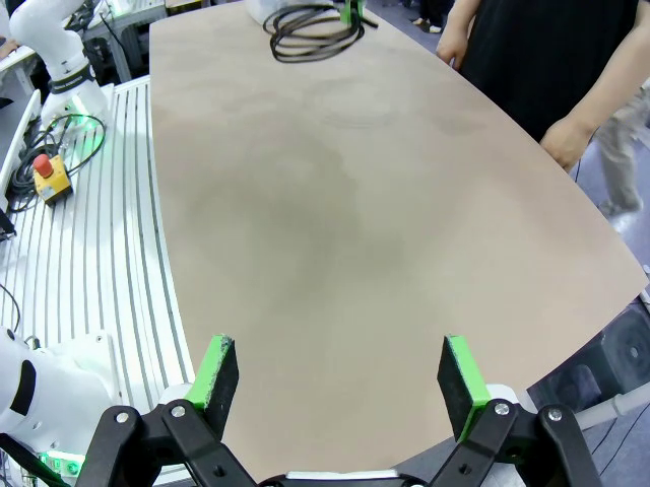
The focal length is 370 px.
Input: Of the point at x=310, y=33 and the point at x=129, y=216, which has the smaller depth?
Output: The point at x=129, y=216.
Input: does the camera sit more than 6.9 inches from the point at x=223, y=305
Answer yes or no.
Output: Yes.
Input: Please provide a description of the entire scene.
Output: A broad tan tabletop occupies the centre of the view, with a coil of black cable at its far end and the black and green fingers of a gripper at the near edge. To the left, white robotic equipment and a yellow box with a red button are situated on a grooved, light-coloured surface. A person in dark clothing stands beside the table at the upper right.
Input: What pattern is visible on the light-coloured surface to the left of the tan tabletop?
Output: Parallel lengthwise grooves.
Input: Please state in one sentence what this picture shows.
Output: The picture shows an open robotic gripper with green-tipped fingers above a largely bare tan tabletop, with white robotic equipment to the left and a person standing at the upper right.
